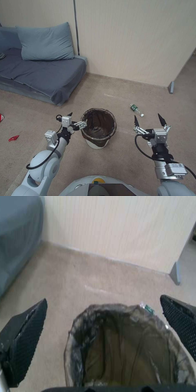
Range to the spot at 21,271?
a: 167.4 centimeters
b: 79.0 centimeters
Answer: b
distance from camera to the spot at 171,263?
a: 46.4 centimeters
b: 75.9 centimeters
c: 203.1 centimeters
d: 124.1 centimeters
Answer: d
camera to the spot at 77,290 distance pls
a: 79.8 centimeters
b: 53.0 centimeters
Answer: a
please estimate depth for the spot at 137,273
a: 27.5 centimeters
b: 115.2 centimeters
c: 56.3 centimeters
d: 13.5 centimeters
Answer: b
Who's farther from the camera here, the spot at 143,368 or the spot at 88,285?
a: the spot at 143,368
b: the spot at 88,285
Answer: b
